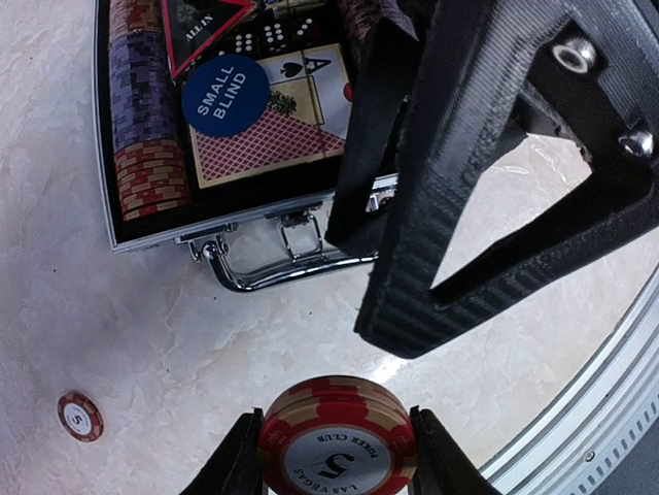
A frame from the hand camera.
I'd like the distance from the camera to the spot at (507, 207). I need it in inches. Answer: 8.3
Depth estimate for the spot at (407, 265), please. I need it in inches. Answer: 2.5
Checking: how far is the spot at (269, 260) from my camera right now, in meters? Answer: 0.208
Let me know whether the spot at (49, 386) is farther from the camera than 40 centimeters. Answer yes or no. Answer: No.
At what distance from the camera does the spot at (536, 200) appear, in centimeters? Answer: 21.1
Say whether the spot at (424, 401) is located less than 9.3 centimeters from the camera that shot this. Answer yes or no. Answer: No.
